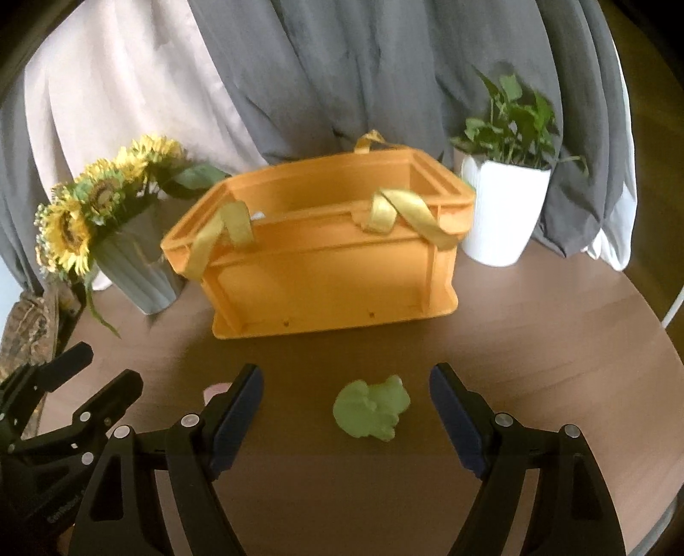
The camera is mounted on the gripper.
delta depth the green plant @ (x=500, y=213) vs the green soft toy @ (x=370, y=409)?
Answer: 0.100 metres.
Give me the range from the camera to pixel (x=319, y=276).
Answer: 0.246 metres.
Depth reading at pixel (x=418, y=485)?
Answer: 0.162 metres.
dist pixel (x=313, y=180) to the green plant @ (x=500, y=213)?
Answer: 0.247 metres.
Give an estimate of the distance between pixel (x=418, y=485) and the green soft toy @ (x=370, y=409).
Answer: 0.080 metres.
